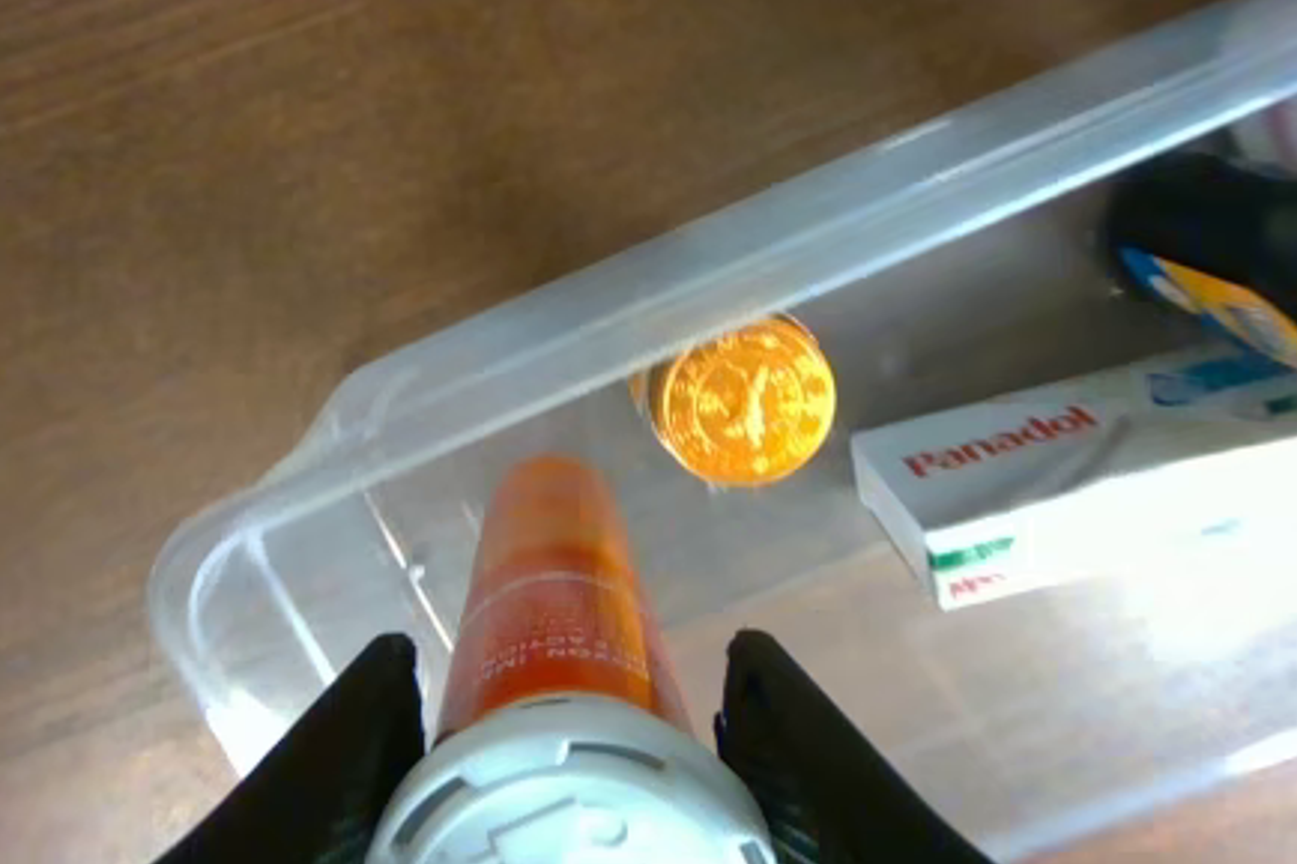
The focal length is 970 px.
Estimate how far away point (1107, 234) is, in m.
0.255
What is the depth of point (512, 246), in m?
0.254
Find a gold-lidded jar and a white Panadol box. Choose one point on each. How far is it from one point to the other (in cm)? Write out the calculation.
Gold-lidded jar: at (736, 399), depth ≈ 20.8 cm
White Panadol box: at (1029, 488), depth ≈ 22.5 cm
Difference in the image plane ≈ 7.5 cm
Depth difference = 22.5 − 20.8 = 1.7 cm
Straight-line distance = √(difference in the image plane² + depth difference²) = √(7.5² + 1.7²) = 7.7 cm
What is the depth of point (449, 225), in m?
0.251
